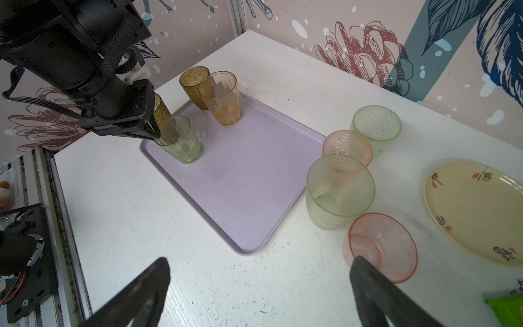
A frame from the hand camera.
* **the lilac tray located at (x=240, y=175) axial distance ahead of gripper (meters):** 0.262
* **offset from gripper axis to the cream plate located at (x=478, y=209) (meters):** 0.344 to the right, 0.107 down
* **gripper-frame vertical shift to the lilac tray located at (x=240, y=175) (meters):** 0.108 down
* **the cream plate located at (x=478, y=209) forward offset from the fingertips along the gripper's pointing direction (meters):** 0.159
